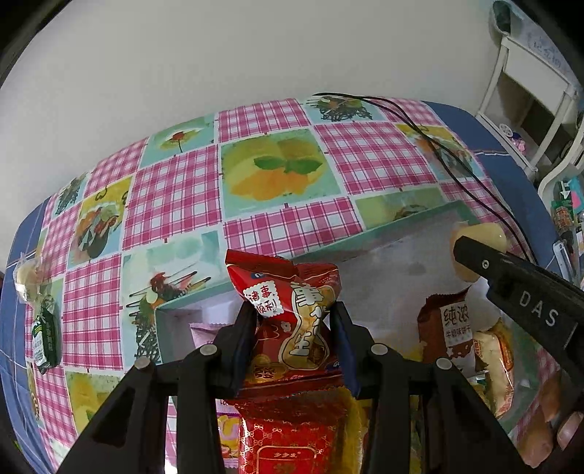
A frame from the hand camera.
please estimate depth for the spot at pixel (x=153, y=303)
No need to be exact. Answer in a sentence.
In camera coordinates, the spot at pixel (x=153, y=303) has a depth of 17 cm.
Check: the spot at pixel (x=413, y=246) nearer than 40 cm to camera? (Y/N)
Y
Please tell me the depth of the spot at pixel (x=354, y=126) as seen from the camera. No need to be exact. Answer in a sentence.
The camera sees the spot at pixel (x=354, y=126) at a depth of 26 cm.
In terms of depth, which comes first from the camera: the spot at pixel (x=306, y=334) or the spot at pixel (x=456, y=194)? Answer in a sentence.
Of the spot at pixel (x=306, y=334) and the spot at pixel (x=456, y=194), nearest the camera position is the spot at pixel (x=306, y=334).
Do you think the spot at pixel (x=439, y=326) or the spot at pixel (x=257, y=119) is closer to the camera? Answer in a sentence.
Depth-wise, of the spot at pixel (x=439, y=326) and the spot at pixel (x=257, y=119), the nearer is the spot at pixel (x=439, y=326).
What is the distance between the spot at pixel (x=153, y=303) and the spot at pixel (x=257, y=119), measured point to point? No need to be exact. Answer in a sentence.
Going straight from the spot at pixel (x=153, y=303) to the spot at pixel (x=257, y=119) covers 26 cm.
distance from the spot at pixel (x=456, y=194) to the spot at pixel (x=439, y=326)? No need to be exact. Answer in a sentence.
The distance of the spot at pixel (x=456, y=194) from the spot at pixel (x=439, y=326) is about 18 cm.
